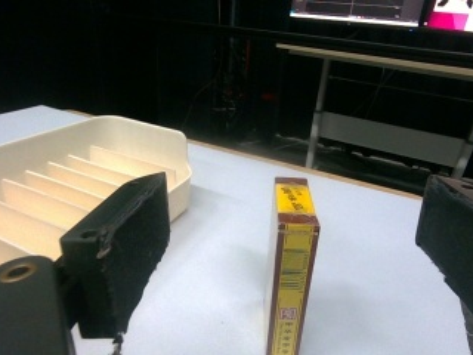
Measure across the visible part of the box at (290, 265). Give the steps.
Real span: about 2.3 cm
Edge pixels: (274, 265), (312, 267)
Span in the image = sqrt((312 - 274)^2 + (267 - 265)^2) = 38 px
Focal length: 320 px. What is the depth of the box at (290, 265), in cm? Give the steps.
Distance from the camera = focal length * real span / span in the image = 320 * 2.3 / 38 = 19.4 cm
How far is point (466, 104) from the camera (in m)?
1.68
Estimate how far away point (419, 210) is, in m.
0.45
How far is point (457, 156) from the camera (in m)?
1.63
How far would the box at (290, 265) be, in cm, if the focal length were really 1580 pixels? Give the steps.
Distance from the camera = focal length * real span / span in the image = 1580 * 2.3 / 38 = 95.6 cm
